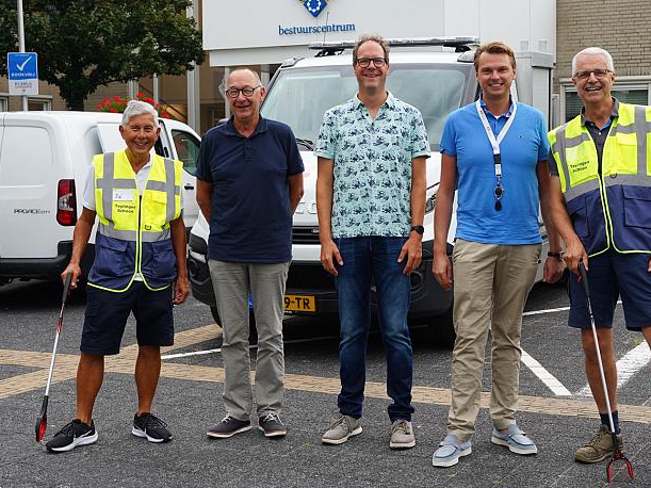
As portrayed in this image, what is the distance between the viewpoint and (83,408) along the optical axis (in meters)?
5.74

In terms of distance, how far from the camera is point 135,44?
26.8 m

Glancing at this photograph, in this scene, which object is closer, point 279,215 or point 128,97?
point 279,215

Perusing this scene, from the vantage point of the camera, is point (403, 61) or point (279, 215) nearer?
point (279, 215)

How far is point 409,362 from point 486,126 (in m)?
1.28

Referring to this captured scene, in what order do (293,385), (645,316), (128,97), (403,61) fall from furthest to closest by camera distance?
(128,97)
(403,61)
(293,385)
(645,316)

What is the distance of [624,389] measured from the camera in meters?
6.74

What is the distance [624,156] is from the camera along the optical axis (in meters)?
4.97

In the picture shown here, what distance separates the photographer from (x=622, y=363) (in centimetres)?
751

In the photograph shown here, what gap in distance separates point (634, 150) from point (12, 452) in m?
3.44

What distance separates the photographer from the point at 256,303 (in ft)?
19.4

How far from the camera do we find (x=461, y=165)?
532 centimetres

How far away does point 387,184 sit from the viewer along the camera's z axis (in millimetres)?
5545

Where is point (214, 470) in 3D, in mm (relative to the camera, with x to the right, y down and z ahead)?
(-531, 1086, 5239)

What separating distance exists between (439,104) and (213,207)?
9.81 ft

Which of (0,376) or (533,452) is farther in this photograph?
(0,376)

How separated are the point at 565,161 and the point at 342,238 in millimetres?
1201

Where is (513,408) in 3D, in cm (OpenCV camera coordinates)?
(95, 83, 549)

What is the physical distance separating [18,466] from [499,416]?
2395mm

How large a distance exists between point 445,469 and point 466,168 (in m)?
1.45

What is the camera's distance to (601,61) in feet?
16.4

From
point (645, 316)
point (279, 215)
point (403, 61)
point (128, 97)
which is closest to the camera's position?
point (645, 316)

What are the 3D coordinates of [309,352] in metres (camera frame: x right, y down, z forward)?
(-0.12, 0.81, 8.19)
